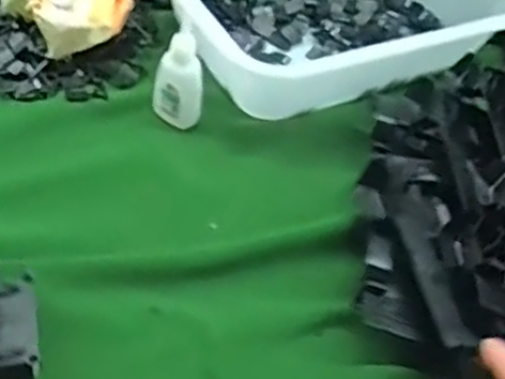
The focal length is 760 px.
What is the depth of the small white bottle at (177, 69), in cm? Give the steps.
Edge pixels: (183, 21), (175, 128)
Actual size ≈ 7.1 cm
Size in pixels = sqrt((183 - 175)^2 + (128 - 21)^2) = 107 px
Distance from the camera = focal length * actual size / size in pixels = 760 * 7.1 / 107 = 50.4 cm
